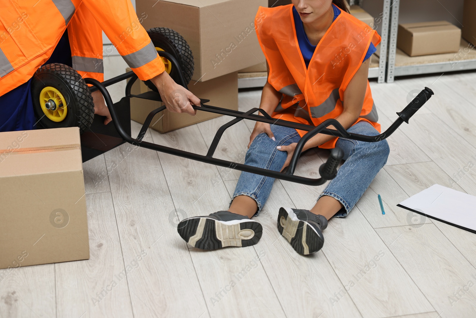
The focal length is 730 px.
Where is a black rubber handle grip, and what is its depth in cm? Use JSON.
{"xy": [415, 104], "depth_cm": 224.0}
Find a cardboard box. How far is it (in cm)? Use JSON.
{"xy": [200, 89], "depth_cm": 297.0}
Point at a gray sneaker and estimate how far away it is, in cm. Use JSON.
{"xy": [220, 231], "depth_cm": 217.8}
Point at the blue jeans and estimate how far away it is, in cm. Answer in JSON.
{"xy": [337, 187], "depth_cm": 235.3}
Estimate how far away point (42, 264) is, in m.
2.160
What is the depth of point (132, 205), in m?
2.449
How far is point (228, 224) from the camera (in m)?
2.175
